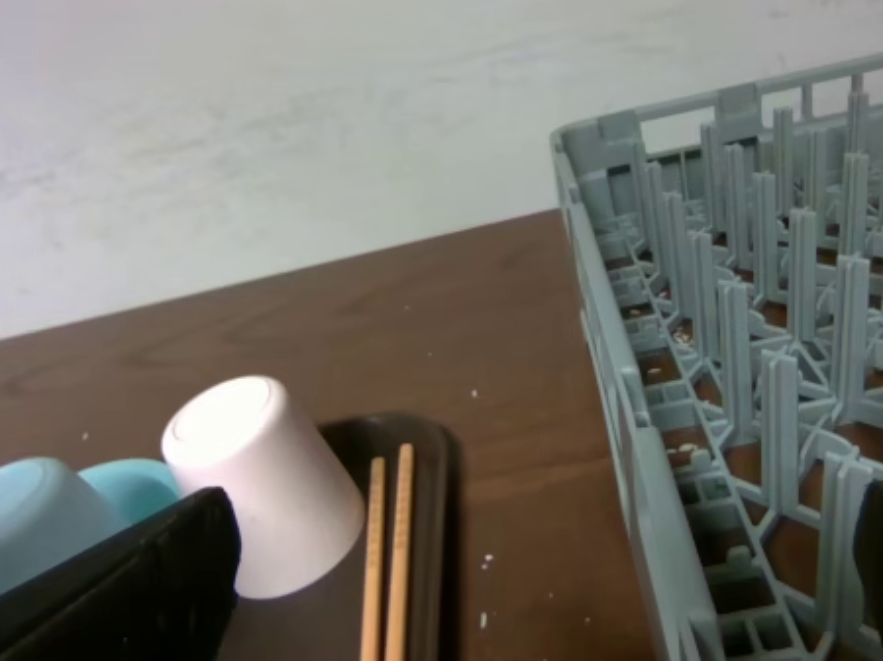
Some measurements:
Question: How far the fingers are from the white cup? Report lengths in cm.
Answer: 21.1 cm

Question: How far is the black tray near (299, 626) from the end effector fingertips? Report lengths in cm.
Answer: 23.5 cm

